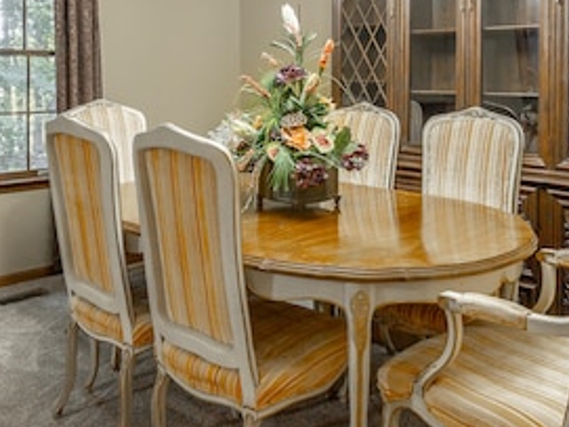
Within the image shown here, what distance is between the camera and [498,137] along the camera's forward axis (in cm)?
302

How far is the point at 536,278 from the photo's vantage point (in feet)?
11.4

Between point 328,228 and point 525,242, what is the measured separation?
606 millimetres

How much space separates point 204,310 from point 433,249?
2.20 feet

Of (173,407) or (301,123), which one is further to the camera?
(173,407)

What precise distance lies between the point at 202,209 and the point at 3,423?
1.41 meters

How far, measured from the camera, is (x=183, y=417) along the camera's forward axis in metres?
2.75

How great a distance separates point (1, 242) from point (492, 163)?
2950mm

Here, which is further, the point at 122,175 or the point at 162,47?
the point at 162,47

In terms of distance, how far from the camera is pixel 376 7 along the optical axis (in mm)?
4028

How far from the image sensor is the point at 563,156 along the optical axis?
131 inches

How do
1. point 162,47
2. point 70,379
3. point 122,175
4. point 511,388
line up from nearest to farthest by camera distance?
point 511,388
point 70,379
point 122,175
point 162,47

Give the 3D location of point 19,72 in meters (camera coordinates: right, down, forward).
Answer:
(-1.66, -0.88, 4.32)

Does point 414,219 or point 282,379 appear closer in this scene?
point 282,379

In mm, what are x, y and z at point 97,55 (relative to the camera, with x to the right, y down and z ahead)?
(-1209, -1020, 4455)

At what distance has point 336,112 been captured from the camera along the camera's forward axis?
3.40 metres

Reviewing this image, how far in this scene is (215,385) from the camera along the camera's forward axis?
2.03 metres

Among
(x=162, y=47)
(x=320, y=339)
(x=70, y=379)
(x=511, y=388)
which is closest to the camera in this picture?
(x=511, y=388)

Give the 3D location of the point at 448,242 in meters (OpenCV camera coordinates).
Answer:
(0.48, 0.08, 2.15)

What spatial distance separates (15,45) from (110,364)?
217cm

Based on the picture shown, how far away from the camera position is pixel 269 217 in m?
2.52

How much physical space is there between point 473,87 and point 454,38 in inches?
12.5

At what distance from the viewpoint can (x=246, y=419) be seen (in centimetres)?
199
